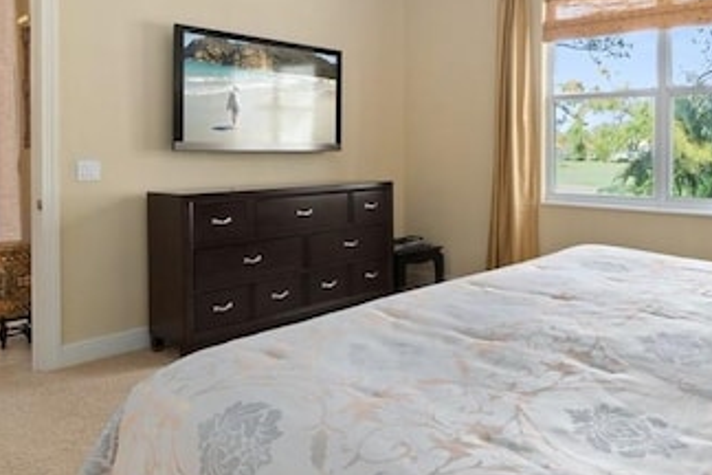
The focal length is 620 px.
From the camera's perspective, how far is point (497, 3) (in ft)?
14.2

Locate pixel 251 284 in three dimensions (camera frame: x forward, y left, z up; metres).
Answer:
(3.94, 0.57, -0.26)

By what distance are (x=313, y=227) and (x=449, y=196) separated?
1278mm

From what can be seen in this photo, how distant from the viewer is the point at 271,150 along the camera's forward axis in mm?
4446

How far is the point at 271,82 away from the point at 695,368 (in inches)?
143

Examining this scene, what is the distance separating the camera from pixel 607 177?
3.99 m

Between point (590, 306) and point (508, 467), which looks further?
point (590, 306)

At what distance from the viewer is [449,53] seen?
479cm

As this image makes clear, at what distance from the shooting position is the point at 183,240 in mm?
3710

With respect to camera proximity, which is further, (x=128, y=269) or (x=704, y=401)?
(x=128, y=269)

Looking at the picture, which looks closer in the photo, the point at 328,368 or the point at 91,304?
the point at 328,368

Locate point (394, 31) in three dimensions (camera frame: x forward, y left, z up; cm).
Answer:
(510, -33, 173)

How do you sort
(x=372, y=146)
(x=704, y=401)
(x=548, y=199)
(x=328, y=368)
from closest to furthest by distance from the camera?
(x=704, y=401)
(x=328, y=368)
(x=548, y=199)
(x=372, y=146)

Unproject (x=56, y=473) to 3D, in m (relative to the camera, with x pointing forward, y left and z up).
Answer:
(2.65, 1.03, -0.83)

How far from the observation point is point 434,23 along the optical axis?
4.89 meters

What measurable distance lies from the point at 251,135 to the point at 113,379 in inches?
64.8

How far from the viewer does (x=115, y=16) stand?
3.79 meters

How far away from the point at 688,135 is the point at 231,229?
2.83m

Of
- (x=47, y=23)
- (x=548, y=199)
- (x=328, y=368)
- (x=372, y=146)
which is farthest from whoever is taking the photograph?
(x=372, y=146)

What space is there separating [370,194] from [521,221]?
3.56ft

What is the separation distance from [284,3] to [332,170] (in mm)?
1268

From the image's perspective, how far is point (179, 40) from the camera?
3.92 meters

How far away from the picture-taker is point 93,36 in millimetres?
3730
